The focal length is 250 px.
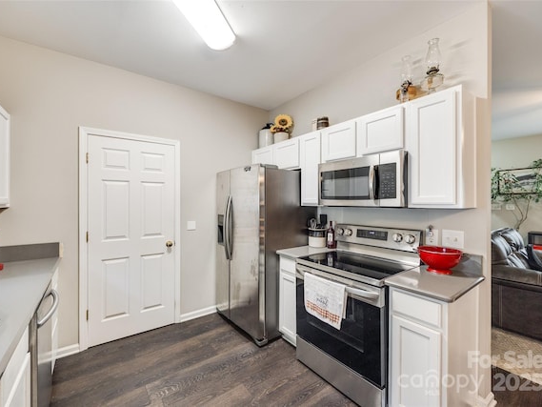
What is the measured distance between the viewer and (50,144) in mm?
2123

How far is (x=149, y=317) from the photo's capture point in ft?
8.63

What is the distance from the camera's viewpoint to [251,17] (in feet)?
6.01

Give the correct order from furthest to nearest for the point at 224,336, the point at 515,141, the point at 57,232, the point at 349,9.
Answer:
1. the point at 515,141
2. the point at 224,336
3. the point at 57,232
4. the point at 349,9

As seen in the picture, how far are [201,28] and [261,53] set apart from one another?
0.66m

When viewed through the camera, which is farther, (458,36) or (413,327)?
(458,36)

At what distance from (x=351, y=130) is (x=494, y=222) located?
559cm

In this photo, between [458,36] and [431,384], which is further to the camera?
[458,36]

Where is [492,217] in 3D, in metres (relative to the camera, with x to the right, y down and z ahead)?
(4.95, 0.32, 5.80)

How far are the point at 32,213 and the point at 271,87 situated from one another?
266cm

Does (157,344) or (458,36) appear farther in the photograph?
(157,344)

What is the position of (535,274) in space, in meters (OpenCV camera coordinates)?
(2.66, 0.72, 2.63)

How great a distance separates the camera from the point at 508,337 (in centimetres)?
267

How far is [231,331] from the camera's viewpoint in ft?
8.87

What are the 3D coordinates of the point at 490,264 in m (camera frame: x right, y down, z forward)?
(1.50, 0.42, 1.78)

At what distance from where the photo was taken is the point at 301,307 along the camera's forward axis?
213 cm

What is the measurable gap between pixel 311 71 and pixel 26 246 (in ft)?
10.1

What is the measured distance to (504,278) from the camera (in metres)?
2.80

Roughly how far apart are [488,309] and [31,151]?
3.77 m

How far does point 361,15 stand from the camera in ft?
6.08

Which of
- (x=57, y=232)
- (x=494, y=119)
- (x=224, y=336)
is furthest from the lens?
(x=494, y=119)

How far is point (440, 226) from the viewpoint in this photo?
1.93m

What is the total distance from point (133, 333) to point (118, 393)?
0.82 m
